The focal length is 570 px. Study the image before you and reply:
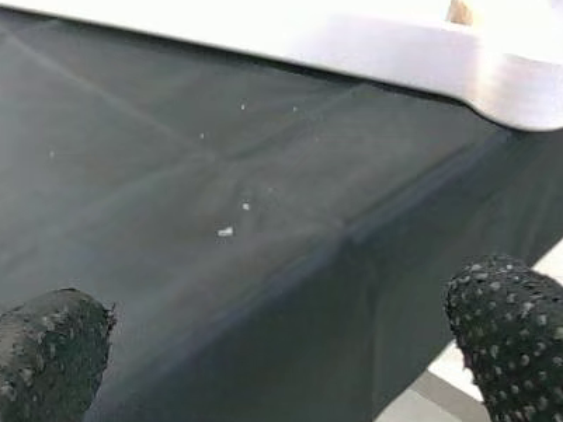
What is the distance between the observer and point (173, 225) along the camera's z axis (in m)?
0.209

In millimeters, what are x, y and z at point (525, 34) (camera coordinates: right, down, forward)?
(110, -80, 269)

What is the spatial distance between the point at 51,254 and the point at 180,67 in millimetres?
155

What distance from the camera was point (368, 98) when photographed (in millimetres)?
295

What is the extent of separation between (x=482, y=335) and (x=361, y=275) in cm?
13.0

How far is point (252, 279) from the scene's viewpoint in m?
0.192

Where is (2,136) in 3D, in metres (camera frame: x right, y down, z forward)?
(-0.125, -0.033, 0.248)

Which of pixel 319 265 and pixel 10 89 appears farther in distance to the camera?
pixel 10 89

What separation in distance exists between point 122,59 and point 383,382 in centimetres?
21.9

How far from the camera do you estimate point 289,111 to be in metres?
0.280

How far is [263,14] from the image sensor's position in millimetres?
298

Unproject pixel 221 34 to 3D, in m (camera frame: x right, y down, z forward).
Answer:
(-0.033, -0.094, 0.310)

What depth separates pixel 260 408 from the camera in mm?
200

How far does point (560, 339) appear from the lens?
74 mm

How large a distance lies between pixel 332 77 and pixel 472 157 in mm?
91

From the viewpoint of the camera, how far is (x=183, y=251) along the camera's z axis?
0.198 meters

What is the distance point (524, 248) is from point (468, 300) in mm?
254

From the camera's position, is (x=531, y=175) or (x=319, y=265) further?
(x=531, y=175)

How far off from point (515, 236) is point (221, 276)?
190 millimetres

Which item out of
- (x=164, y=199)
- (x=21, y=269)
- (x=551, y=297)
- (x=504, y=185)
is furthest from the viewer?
(x=504, y=185)

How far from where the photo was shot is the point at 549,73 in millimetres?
263

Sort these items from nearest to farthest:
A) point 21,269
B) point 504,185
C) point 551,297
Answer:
point 551,297 < point 21,269 < point 504,185

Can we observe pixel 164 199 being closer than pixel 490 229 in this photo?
Yes
